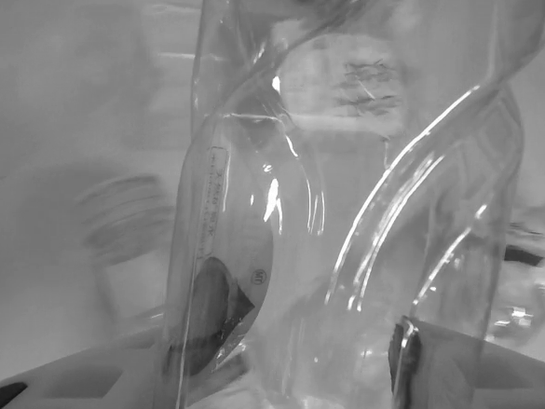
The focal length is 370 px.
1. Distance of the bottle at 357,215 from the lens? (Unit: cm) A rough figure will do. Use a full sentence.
The bottle at 357,215 has a depth from the camera of 24 cm.
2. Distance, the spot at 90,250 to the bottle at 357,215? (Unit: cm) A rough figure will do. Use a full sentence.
The actual distance between the spot at 90,250 and the bottle at 357,215 is close to 16 cm.
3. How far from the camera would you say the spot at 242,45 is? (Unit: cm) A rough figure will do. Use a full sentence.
The distance from the camera to the spot at 242,45 is 24 cm.
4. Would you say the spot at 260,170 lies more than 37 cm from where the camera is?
No.
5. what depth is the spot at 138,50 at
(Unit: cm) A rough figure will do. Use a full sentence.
In this image, the depth of the spot at 138,50 is roughly 22 cm.
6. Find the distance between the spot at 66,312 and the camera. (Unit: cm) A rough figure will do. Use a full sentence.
In this image, the depth of the spot at 66,312 is roughly 18 cm.
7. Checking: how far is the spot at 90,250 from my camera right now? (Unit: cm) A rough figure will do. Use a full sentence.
In camera coordinates, the spot at 90,250 has a depth of 19 cm.
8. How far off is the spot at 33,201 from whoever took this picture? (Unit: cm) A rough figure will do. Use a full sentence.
The spot at 33,201 sits 18 cm from the camera.
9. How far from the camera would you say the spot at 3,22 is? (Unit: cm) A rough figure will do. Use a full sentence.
As far as I can tell, the spot at 3,22 is 20 cm from the camera.
